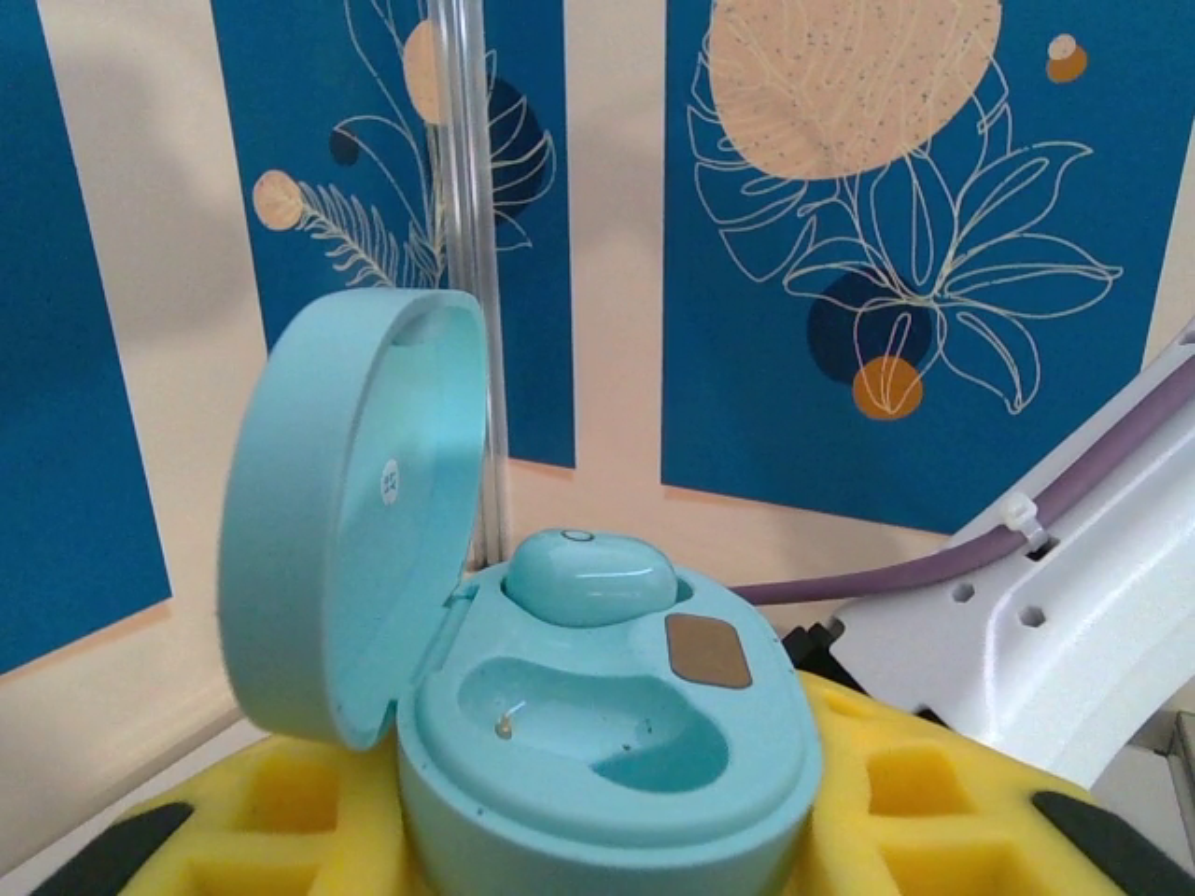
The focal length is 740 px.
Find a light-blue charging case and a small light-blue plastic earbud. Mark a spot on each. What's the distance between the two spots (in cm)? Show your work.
Light-blue charging case: pixel (620, 745), depth ≈ 7.3 cm
Small light-blue plastic earbud: pixel (579, 579), depth ≈ 8.8 cm
Difference in the image plane ≈ 1.5 cm
Depth difference = 8.8 − 7.3 = 1.5 cm
Distance = √(difference in the image plane² + depth difference²) = √(1.5² + 1.5²) = 2.1 cm
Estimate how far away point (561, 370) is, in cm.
84.8
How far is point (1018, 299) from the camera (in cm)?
60.5
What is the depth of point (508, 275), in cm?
84.7
